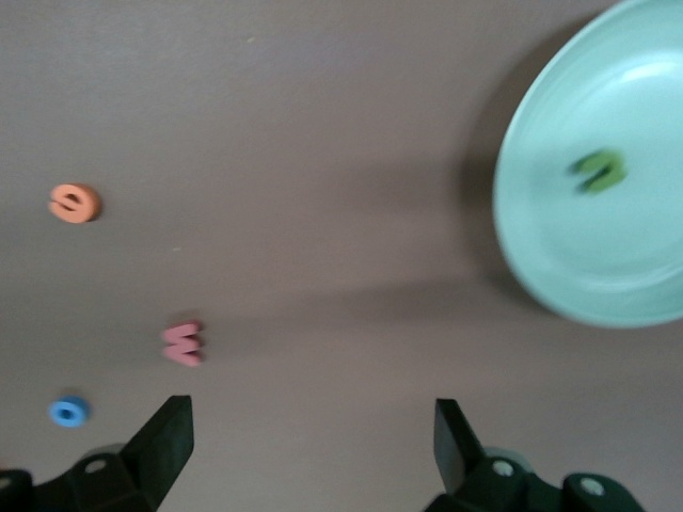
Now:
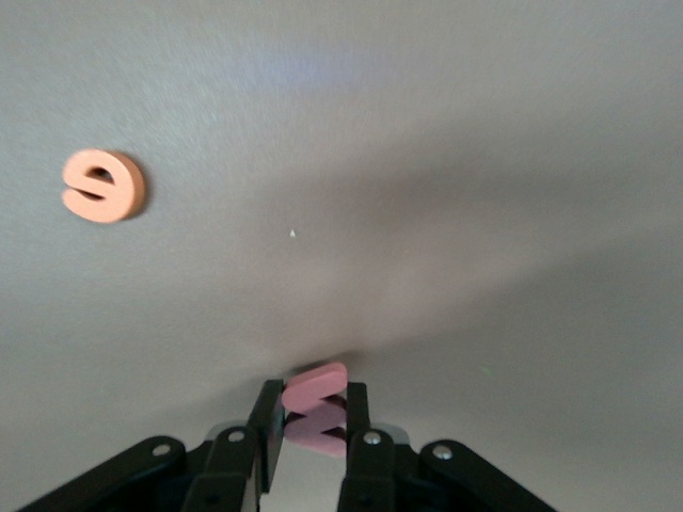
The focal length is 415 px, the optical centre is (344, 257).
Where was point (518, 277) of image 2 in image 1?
[297, 293]
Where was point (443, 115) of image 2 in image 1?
[266, 204]
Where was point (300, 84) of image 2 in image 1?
[192, 173]
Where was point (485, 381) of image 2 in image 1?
[275, 343]
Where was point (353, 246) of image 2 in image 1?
[211, 260]
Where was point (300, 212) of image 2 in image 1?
[184, 237]
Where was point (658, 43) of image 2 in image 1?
[378, 194]
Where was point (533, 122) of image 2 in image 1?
[312, 217]
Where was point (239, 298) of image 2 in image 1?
[145, 274]
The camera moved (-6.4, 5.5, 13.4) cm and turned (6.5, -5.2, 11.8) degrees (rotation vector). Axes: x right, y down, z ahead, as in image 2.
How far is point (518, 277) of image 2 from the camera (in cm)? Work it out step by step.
Same point in image 1: (297, 293)
Lens distortion: small
Without the rotation = (297, 293) rotated by (-6.5, 5.2, -11.8) degrees = (347, 346)
Disparity in x = 347 - 518 = -171 px
Pixels from centre = 347 - 344 = 3 px
Depth = (focal length * move right - pixels from centre * move ahead) / disparity = (415 * (-6.4) - 3 * 13.4) / (-171) = (-2656 - 40.2) / (-171) = -2696.2 / (-171) = 15.8 cm
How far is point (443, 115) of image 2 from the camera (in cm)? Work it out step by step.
Same point in image 1: (266, 204)
Lens distortion: small
Without the rotation = (266, 204) rotated by (-6.5, 5.2, -11.8) degrees = (300, 264)
Disparity in y = 264 - 115 = 149 px
Pixels from centre = 264 - 257 = 7 px
Depth = (focal length * move down - pixels from centre * move ahead) / disparity = (415 * 5.5 - 7 * 13.4) / 149 = (2282.5 - 93.8) / 149 = 2188.7 / 149 = 14.7 cm
